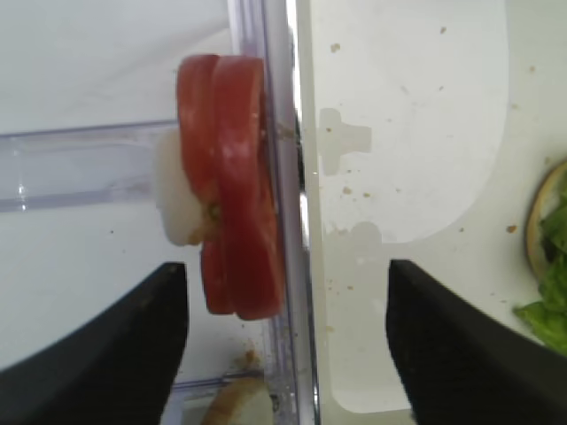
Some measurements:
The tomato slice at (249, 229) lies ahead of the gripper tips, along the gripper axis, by 15 mm.
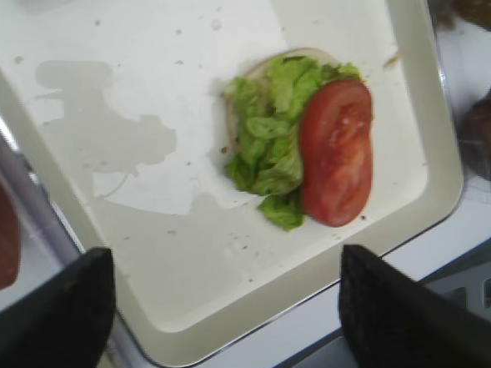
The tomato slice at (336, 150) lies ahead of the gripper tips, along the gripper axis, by 125 mm.
